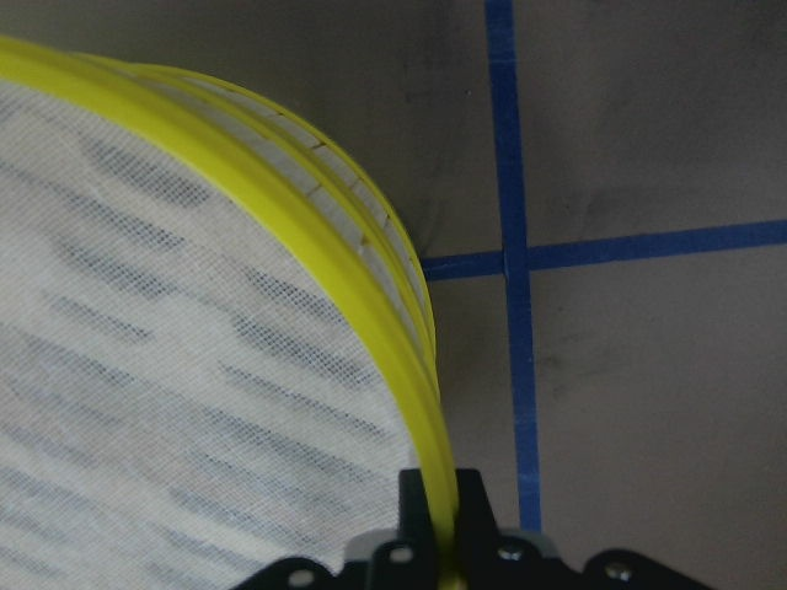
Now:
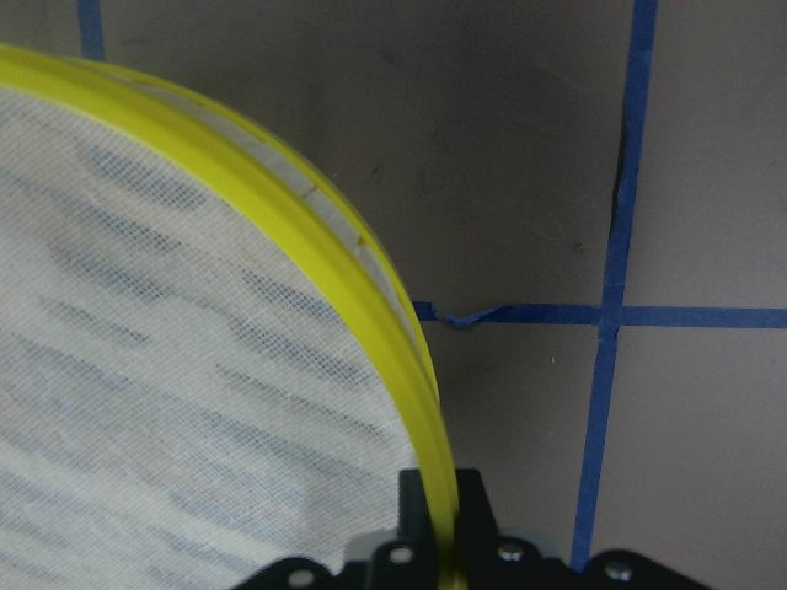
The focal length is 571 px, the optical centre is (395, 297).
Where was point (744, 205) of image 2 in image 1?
out of view
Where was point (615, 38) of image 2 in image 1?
out of view
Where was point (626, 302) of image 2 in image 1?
out of view
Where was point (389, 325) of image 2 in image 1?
moved
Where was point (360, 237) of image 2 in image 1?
moved
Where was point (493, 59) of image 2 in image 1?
out of view
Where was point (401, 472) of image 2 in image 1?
moved
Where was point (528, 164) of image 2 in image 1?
out of view
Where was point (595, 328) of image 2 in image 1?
out of view
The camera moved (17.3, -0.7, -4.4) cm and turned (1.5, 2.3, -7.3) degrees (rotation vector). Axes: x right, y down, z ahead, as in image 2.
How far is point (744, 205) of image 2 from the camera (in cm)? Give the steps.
Match in image 1: out of view, so can't triangulate
Estimated depth ≈ 25.6 cm
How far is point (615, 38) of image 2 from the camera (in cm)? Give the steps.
Match in image 1: out of view, so can't triangulate
Estimated depth ≈ 23.9 cm
